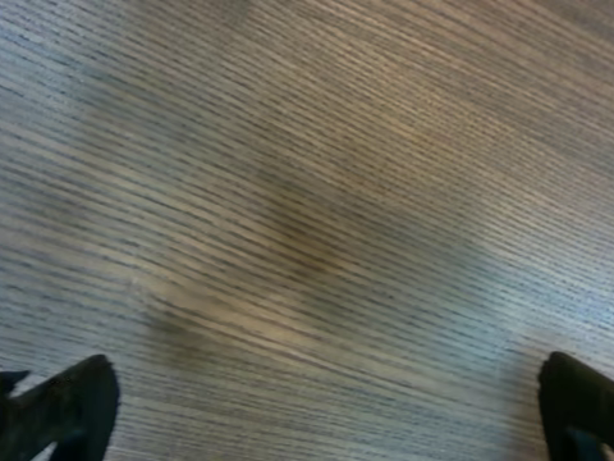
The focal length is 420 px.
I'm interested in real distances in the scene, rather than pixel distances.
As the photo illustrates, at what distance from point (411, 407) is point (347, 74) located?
4.50 inches

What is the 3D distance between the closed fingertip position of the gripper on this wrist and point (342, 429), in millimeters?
57

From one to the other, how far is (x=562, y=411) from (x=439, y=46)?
109 millimetres

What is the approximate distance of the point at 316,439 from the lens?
139 millimetres

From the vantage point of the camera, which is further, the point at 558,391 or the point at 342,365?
the point at 342,365

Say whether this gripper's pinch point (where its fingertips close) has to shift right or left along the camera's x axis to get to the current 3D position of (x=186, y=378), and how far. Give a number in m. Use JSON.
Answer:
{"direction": "left", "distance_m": 0.042}

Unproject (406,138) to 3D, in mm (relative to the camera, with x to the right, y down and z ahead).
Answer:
(32, -30, 133)

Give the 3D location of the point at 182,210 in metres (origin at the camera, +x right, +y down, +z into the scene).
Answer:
(-0.036, -0.006, 0.124)

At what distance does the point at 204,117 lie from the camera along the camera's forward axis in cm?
12.3

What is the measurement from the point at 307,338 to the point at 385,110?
7.7cm

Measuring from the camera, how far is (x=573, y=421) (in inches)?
3.08

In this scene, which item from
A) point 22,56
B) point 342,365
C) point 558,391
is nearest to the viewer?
point 558,391

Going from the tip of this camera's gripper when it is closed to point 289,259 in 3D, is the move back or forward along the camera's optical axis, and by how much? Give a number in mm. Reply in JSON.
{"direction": "forward", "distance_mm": 36}

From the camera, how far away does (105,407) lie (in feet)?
0.305

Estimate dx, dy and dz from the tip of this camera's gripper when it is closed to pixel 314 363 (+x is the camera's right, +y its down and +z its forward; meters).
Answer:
(-0.002, 0.009, 0.041)

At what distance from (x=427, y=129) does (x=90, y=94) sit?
101mm

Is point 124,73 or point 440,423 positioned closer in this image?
point 124,73

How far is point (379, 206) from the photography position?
5.27 inches

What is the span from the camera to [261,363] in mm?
133

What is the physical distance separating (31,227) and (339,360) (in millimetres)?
99

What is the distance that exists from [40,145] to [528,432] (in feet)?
0.626

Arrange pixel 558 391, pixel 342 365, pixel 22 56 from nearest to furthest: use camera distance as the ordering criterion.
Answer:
1. pixel 558 391
2. pixel 22 56
3. pixel 342 365

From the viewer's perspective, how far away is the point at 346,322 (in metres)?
0.136

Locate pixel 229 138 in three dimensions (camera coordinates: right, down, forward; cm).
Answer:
(-2.3, -2.7, 12.4)

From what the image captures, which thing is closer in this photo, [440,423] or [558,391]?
[558,391]

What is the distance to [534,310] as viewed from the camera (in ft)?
0.485

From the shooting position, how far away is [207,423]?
132 mm
